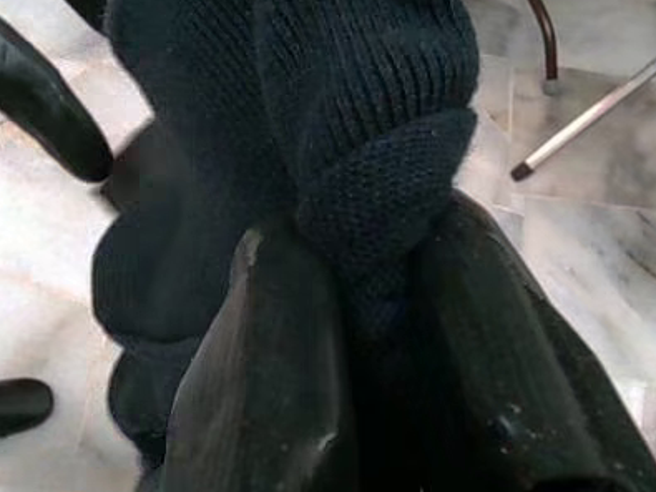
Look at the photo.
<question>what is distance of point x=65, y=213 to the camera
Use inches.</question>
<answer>Approximately 36.5 in.</answer>
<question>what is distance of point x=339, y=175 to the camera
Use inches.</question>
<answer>Approximately 2.7 in.</answer>
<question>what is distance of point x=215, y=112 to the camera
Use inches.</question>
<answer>Approximately 3.9 in.</answer>
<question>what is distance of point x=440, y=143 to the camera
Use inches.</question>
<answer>Approximately 2.9 in.</answer>
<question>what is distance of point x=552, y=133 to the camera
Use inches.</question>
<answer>Approximately 46.4 in.</answer>
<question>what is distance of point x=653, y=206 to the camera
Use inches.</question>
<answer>Approximately 45.5 in.</answer>
